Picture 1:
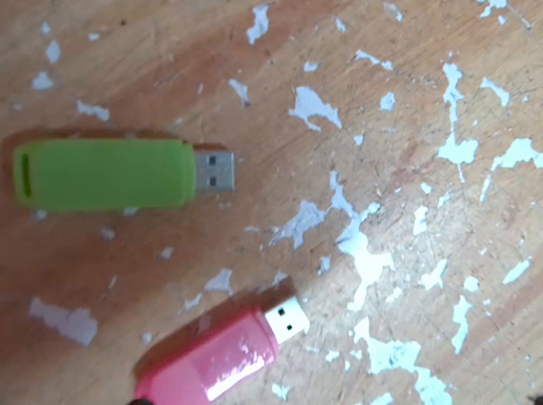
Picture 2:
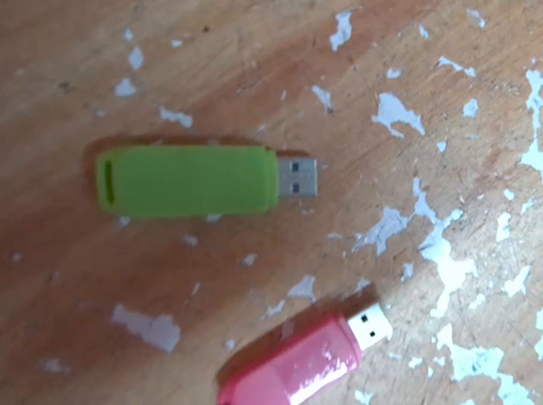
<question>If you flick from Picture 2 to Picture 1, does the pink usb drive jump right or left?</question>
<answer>left</answer>
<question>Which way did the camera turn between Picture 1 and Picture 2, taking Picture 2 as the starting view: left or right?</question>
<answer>right</answer>
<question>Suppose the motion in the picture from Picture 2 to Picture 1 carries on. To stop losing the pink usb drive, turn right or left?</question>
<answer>left</answer>
